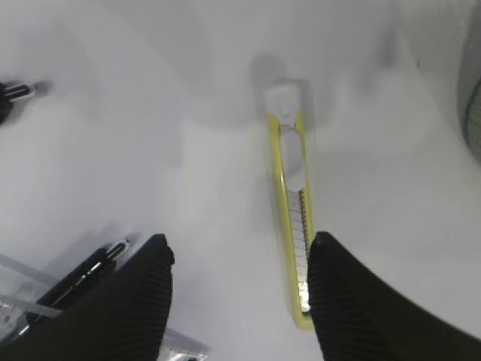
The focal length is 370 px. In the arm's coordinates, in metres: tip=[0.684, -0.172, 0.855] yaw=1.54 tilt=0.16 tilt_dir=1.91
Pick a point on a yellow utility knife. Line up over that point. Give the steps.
Yellow utility knife: pixel (282, 97)
Where the gripper would land: (219, 181)
Error right in the image ≈ 0.026 m
Error up in the image ≈ 0.039 m
Image right, in the arm's axes = (cos(yaw), sin(yaw)) = (cos(1.54), sin(1.54)) = (0.031, 1.000)
Image up, in the arm's axes = (-sin(yaw), cos(yaw)) = (-1.000, 0.031)
Move = error right * image right + error up * image up = 0.026 * (0.031, 1.000) + 0.039 * (-1.000, 0.031) = (-0.038, 0.027) m
New position = tip + move = (0.684, -0.172) + (-0.038, 0.027) = (0.646, -0.145) m
Distance to move = sqrt((-0.038)^2 + 0.027^2) = 0.047 m
Lined up before moving (within 0.02 m)? 0.047 >= 0.02, so no
